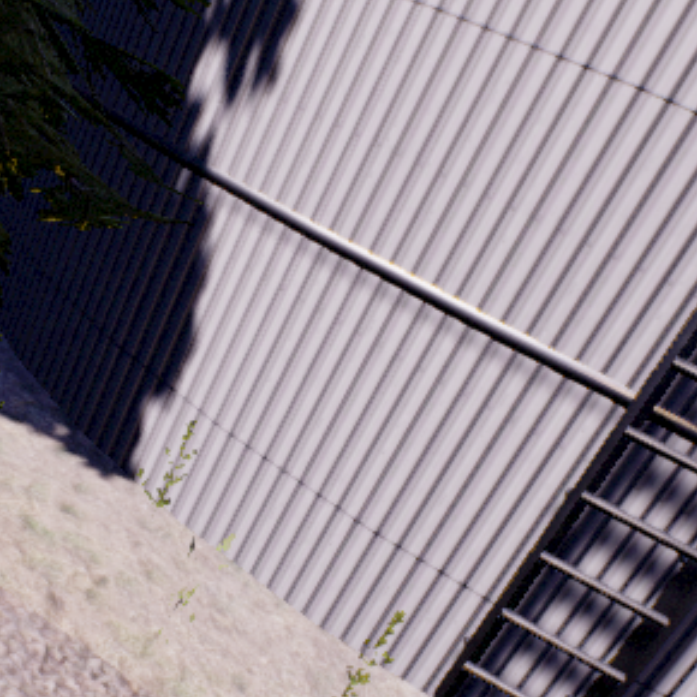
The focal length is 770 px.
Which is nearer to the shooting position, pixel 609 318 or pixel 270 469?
pixel 609 318

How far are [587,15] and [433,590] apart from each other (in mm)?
4152

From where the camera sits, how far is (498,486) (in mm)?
5802

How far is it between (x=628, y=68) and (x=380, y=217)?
182 cm

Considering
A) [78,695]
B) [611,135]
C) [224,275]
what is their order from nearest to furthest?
[78,695] → [611,135] → [224,275]

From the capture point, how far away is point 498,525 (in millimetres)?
5841

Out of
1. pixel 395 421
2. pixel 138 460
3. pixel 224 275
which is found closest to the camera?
pixel 395 421

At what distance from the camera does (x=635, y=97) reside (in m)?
5.31

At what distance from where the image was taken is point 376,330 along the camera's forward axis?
594 centimetres

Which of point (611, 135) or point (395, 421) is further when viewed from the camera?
point (395, 421)

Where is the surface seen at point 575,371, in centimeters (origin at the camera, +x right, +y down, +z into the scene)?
(151, 18, 555)

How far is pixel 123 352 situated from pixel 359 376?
239cm

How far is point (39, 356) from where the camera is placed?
25.5ft

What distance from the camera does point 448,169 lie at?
5.70 metres

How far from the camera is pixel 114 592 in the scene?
5.31 metres

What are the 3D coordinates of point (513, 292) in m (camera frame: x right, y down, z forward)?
(1.10, -0.37, 5.61)

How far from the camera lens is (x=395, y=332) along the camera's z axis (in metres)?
5.89

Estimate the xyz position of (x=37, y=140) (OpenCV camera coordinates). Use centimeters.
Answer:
(-296, -195, 703)

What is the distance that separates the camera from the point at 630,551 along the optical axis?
224 inches

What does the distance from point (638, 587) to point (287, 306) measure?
130 inches

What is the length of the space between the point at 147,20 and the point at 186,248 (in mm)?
2220

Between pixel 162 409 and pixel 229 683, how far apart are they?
2580mm

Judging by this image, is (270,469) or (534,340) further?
(270,469)
